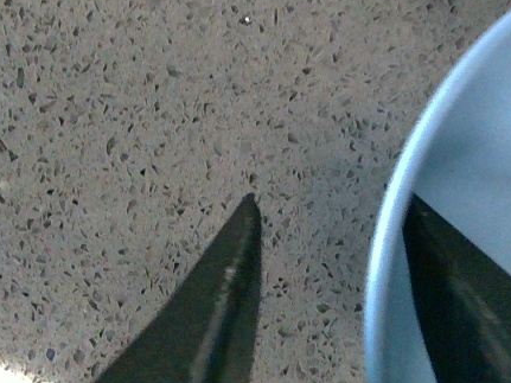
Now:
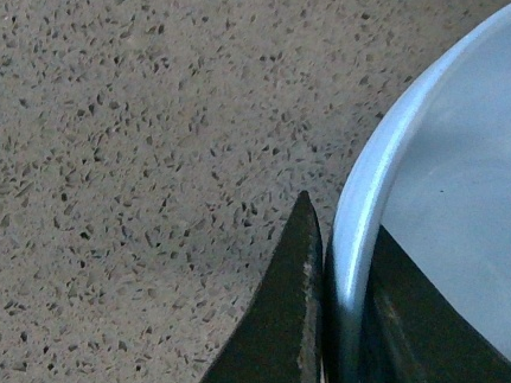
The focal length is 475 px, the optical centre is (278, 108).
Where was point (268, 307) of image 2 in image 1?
on the gripper
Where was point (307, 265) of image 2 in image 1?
on the gripper
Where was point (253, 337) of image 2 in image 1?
on the gripper
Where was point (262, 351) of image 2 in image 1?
on the gripper
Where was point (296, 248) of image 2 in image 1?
on the gripper
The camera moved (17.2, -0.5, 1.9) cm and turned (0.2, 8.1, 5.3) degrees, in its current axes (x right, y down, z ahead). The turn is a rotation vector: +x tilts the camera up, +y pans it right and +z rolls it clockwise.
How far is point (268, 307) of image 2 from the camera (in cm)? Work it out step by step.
In image 1: it moves with the camera, so can't triangulate
Depth by eye: about 6.7 cm
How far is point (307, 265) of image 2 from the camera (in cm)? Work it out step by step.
In image 1: it moves with the camera, so can't triangulate
Depth by eye: about 7.3 cm
